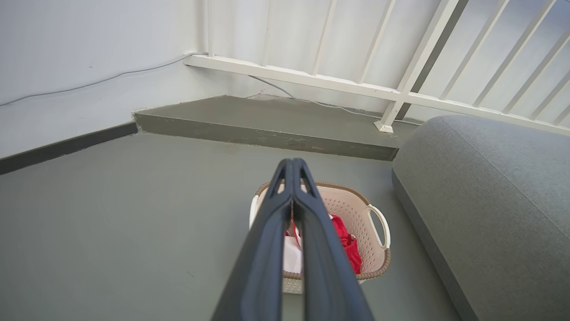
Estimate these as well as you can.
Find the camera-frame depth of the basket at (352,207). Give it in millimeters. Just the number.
559
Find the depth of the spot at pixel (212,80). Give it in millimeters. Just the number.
890
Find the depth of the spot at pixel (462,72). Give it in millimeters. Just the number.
849
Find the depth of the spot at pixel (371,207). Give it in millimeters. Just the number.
516
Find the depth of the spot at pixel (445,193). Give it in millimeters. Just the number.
509
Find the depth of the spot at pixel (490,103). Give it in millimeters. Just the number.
972
